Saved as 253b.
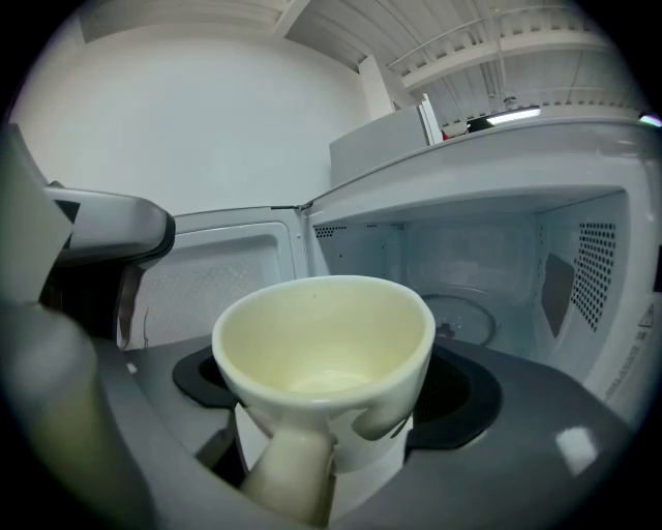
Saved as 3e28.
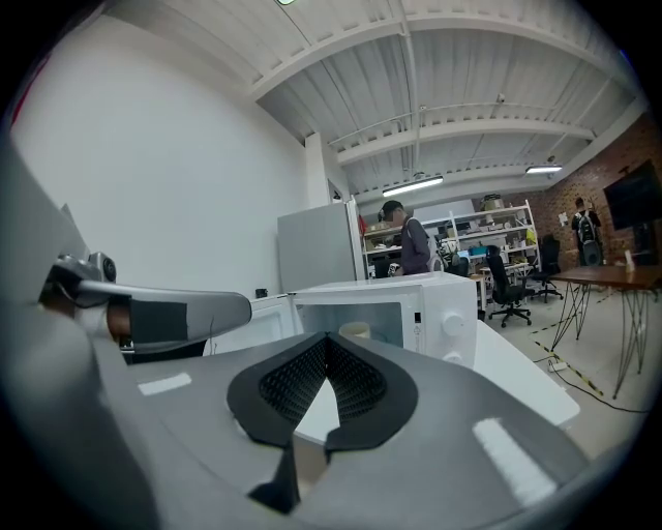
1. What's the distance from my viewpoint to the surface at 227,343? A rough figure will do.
Roughly 23cm.
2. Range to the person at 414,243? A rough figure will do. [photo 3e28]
Roughly 112cm.
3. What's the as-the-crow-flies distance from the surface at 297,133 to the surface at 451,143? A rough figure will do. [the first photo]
Roughly 93cm.
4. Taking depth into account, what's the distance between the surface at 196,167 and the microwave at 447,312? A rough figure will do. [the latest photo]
Roughly 112cm.
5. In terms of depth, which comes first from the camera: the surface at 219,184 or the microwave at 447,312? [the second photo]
The microwave at 447,312.
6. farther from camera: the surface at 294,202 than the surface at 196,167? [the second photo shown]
Yes.
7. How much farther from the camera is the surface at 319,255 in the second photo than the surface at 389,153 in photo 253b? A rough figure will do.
36cm.
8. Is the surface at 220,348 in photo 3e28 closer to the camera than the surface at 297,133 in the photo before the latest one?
Yes.
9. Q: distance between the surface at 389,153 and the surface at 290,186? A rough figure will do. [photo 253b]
Roughly 47cm.
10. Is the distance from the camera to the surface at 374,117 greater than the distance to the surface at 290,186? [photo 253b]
Yes.
